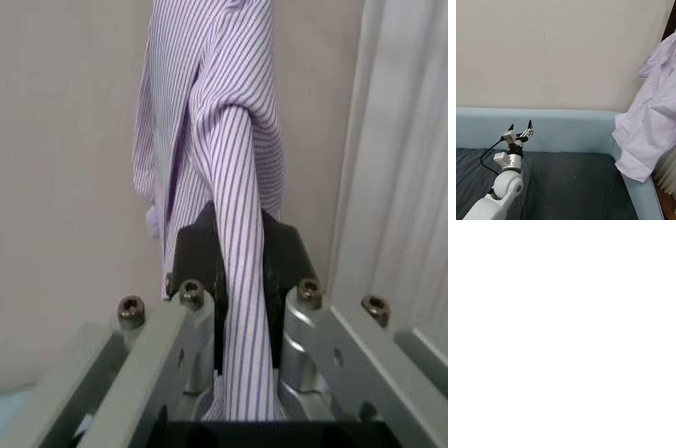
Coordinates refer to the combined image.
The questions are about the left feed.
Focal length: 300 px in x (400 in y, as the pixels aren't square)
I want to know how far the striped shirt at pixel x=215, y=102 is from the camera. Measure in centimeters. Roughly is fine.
Roughly 13 cm from the viewpoint.

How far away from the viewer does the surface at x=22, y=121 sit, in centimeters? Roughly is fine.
The surface at x=22, y=121 sits about 49 cm away.

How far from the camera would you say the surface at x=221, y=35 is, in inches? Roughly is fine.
Approximately 5 in.

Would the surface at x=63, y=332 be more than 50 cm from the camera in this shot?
yes

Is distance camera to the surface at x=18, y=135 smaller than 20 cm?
no

